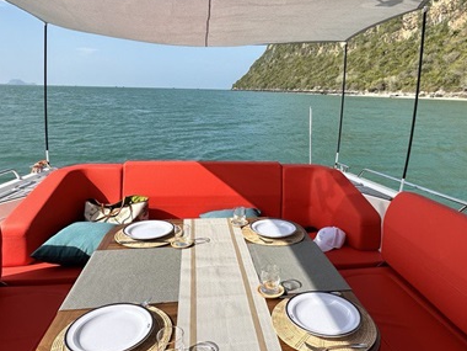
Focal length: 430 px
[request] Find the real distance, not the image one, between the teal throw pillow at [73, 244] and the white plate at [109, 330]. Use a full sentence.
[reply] The estimated distance from the white plate at [109, 330] to the teal throw pillow at [73, 244] is 107 centimetres.
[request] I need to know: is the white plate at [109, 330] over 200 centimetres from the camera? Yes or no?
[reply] no
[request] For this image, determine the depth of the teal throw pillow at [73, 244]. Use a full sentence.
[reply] In camera coordinates, the teal throw pillow at [73, 244] has a depth of 216 centimetres.
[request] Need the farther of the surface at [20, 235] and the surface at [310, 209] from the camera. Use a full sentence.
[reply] From the camera's viewpoint, the farther of the surface at [20, 235] and the surface at [310, 209] is the surface at [310, 209].
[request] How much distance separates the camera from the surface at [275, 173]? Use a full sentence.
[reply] The camera sees the surface at [275, 173] at a depth of 290 centimetres.
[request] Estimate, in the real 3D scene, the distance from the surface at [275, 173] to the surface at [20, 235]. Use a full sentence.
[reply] The real-world distance between the surface at [275, 173] and the surface at [20, 235] is approximately 153 centimetres.
